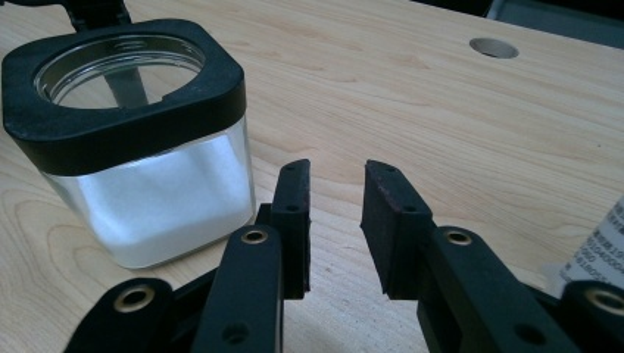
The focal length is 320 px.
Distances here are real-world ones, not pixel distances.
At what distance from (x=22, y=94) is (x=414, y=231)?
123mm

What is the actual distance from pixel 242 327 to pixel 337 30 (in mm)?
352

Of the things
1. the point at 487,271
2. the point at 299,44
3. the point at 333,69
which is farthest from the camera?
the point at 299,44

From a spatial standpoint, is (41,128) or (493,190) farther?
(493,190)

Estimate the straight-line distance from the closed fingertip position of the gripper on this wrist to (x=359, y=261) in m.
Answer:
0.058

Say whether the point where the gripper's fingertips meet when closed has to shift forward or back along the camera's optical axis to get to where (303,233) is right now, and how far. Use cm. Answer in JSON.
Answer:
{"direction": "back", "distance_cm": 3.6}

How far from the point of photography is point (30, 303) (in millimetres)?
135

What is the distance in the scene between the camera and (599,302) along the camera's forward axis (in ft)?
0.182

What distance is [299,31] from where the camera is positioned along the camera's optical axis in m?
0.340

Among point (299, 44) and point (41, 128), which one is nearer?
point (41, 128)

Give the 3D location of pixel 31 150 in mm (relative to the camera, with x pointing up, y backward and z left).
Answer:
(7, -89, 78)

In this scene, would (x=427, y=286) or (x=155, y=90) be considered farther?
(x=155, y=90)

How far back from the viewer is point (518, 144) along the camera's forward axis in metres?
0.223

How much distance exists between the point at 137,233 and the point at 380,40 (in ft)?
0.978

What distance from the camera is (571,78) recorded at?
0.294 m

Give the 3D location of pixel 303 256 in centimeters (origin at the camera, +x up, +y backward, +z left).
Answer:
(-2.0, -7.8, 0.2)

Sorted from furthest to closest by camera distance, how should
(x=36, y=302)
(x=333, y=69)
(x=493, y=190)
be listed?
(x=333, y=69)
(x=493, y=190)
(x=36, y=302)

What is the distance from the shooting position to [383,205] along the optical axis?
0.084 meters

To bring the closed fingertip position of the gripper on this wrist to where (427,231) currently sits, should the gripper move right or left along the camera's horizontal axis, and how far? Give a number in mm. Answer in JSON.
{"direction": "right", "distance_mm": 18}

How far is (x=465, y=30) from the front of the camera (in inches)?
14.27

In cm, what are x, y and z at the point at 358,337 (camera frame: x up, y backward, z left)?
(-6.6, -13.1, -1.9)

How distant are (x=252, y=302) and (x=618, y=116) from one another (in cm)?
33.0

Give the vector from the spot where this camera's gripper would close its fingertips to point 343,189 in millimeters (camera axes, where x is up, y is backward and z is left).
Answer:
(-1, -75, -10)

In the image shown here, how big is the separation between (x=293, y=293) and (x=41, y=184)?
0.592ft

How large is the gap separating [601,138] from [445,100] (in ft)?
0.367

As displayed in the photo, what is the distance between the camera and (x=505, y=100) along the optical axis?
262 millimetres

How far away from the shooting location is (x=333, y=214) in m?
0.175
